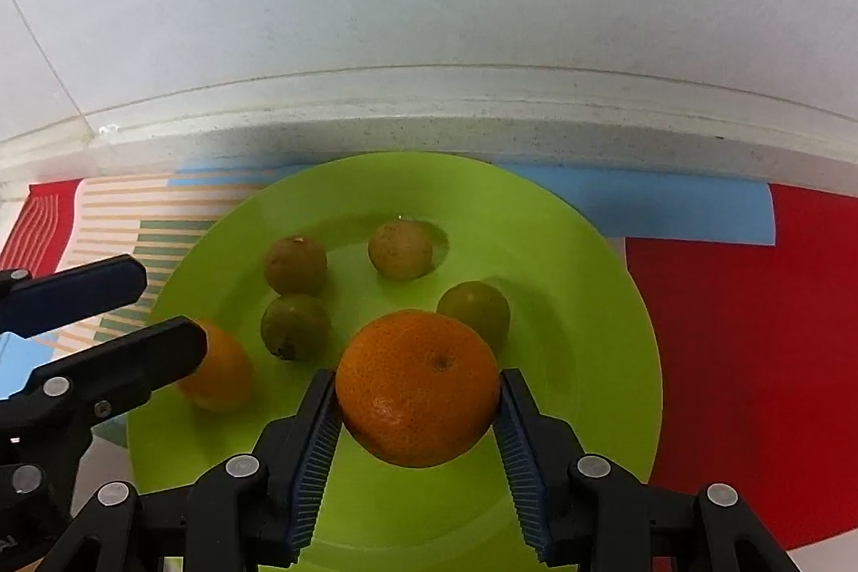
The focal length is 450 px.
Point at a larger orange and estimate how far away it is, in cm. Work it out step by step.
Position in the image: (416, 376)
Endpoints: (336, 388), (498, 388)
Size in the image = 498 − 336 = 162 px
Actual size ≈ 4.0 cm
Distance = focal length × actual size / size in the image = 450 × 4.0 / 162 = 11.1 cm
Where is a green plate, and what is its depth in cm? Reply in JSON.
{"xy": [416, 567], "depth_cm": 12.6}
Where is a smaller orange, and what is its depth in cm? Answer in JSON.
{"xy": [221, 383], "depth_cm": 15.5}
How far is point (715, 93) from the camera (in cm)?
17.2
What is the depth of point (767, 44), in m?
0.142
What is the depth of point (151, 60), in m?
0.201
